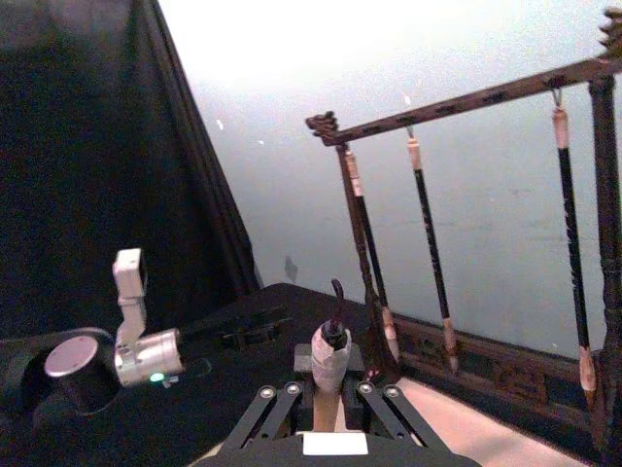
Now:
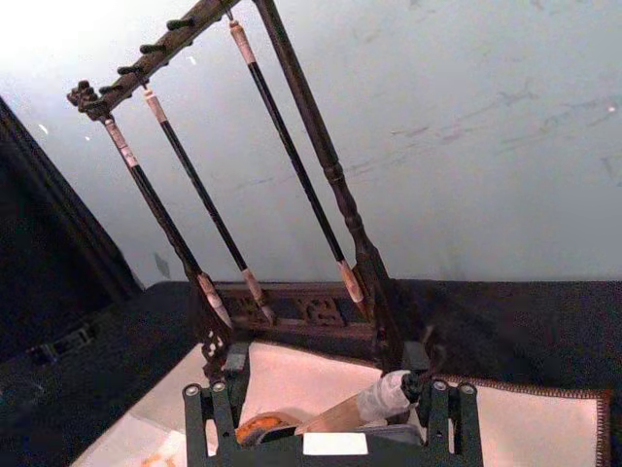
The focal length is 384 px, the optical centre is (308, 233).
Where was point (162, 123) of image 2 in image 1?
[417, 170]
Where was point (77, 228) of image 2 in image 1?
[221, 215]
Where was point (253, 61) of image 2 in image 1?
[566, 146]
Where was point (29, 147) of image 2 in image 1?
[202, 137]
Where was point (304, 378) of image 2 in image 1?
[471, 436]
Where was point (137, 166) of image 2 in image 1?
[362, 197]
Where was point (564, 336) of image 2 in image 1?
out of view
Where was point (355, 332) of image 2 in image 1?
[561, 414]
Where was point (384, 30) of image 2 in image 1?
out of view
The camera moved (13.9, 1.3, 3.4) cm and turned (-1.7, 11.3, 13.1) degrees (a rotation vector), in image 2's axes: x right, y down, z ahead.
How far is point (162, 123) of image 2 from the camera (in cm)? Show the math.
In image 1: (417, 170)
Lens distortion: small
With the camera's turn undone = (417, 170) rotated by (1.7, -11.3, -13.1) degrees = (322, 146)
Disparity in x = 322 - 162 = 160 px
Pixels from centre = 322 - 308 = 14 px
Depth = (focal length * move right - pixels from centre * move ahead) / disparity = (384 * 13.9 - 14 * 3.4) / 160 = (5337.6 - 47.6) / 160 = 5290 / 160 = 33.1 cm
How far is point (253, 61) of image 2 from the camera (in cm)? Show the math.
In image 1: (566, 146)
Lens distortion: small
With the camera's turn undone = (566, 146) rotated by (1.7, -11.3, -13.1) degrees = (446, 100)
Disparity in x = 446 - 253 = 193 px
Pixels from centre = 446 - 308 = 138 px
Depth = (focal length * move right - pixels from centre * move ahead) / disparity = (384 * 13.9 - 138 * 3.4) / 193 = (5337.6 - 469.2) / 193 = 4868.4 / 193 = 25.2 cm
